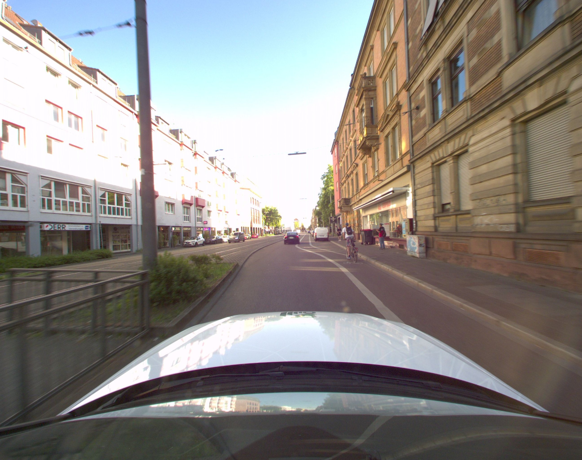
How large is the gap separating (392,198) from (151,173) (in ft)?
43.4

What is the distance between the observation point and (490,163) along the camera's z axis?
6.48 m

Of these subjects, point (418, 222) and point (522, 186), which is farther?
point (418, 222)

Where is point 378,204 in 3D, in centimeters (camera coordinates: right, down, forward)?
(643, -180, 1674)

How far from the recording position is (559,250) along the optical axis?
4.75 metres

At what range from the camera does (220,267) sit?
8283 millimetres

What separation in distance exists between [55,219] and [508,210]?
26.5 m

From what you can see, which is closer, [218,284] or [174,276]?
[174,276]

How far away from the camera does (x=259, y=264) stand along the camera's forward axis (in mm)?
10363

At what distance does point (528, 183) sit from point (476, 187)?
4.69 feet

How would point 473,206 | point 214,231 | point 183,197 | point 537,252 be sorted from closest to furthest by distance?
point 537,252 < point 473,206 < point 183,197 < point 214,231

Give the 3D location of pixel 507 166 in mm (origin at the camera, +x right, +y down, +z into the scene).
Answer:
(5755, -1670, 5901)

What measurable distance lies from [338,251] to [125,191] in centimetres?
2313

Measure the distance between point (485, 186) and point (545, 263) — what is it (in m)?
2.65

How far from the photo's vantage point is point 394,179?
1335 centimetres

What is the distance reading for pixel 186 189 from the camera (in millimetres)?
34648

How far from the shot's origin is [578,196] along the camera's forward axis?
439cm

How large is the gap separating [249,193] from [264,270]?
66849 millimetres

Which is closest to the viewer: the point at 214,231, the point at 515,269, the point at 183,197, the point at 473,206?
the point at 515,269

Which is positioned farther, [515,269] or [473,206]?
[473,206]

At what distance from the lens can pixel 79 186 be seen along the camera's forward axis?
60.7 feet

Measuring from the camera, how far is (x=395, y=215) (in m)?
16.0

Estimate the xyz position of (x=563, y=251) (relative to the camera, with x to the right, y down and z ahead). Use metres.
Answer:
(5.77, 0.48, 4.68)
